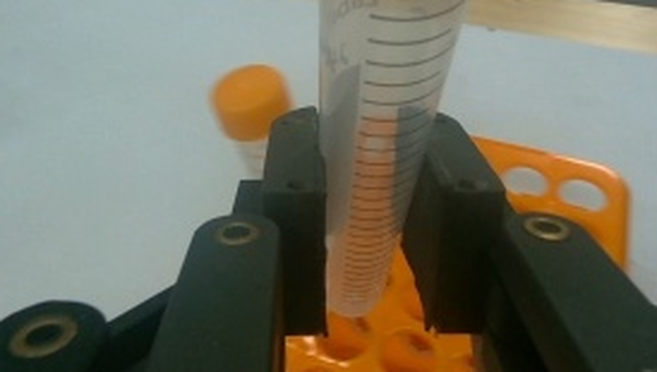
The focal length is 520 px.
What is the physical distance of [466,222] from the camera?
3.05 inches

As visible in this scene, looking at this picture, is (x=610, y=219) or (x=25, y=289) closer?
(x=610, y=219)

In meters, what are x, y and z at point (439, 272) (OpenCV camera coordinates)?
(0.017, 0.013, 0.081)

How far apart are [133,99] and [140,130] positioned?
0.04 m

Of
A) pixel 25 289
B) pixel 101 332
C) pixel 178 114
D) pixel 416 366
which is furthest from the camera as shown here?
pixel 178 114

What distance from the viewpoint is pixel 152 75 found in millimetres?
371

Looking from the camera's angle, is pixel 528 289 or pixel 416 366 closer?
pixel 528 289

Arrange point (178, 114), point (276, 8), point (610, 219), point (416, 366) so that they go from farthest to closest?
1. point (276, 8)
2. point (178, 114)
3. point (610, 219)
4. point (416, 366)

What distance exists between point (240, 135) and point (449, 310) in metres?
0.08

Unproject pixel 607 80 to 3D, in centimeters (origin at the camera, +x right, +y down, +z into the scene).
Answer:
(17.7, -6.7, 32.9)

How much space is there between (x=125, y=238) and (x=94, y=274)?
0.02 m

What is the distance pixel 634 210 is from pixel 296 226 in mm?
242

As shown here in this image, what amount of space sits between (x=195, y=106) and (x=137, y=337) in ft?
0.96

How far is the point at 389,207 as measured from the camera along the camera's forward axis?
8.6 centimetres

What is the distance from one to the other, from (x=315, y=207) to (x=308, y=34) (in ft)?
1.10

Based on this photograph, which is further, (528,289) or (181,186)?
(181,186)

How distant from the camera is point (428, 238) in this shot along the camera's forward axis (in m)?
0.08

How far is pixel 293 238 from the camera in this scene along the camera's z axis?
78 millimetres

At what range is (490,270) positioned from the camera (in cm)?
8.1

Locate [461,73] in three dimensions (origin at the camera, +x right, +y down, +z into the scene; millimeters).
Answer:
(89, -76, 346)

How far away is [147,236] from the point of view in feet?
0.90

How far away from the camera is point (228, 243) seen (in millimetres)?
72

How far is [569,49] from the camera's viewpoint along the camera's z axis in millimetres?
354
